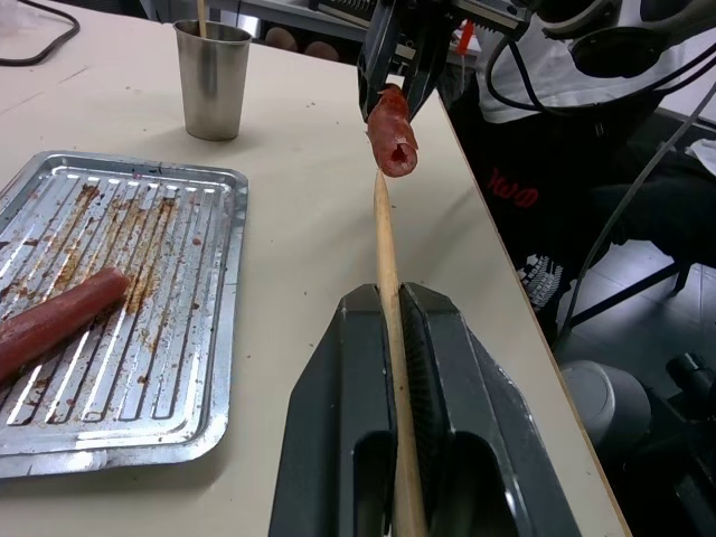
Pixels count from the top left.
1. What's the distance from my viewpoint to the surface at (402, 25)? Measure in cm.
21.9cm
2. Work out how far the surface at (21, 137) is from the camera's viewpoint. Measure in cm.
34.0cm
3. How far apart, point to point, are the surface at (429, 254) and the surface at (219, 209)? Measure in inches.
6.1in
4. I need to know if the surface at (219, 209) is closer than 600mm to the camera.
Yes
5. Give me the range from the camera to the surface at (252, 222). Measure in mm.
311mm
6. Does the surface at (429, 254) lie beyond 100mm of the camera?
Yes
